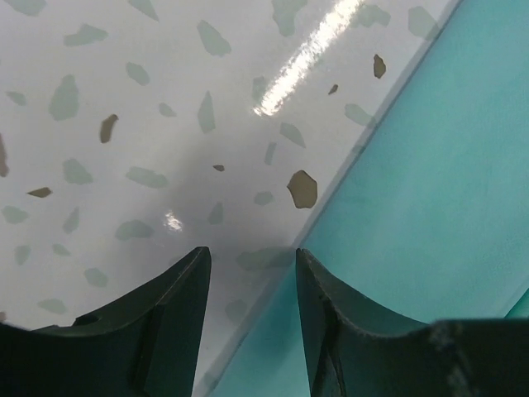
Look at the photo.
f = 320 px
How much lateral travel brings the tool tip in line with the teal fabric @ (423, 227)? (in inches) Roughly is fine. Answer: right: 3 inches
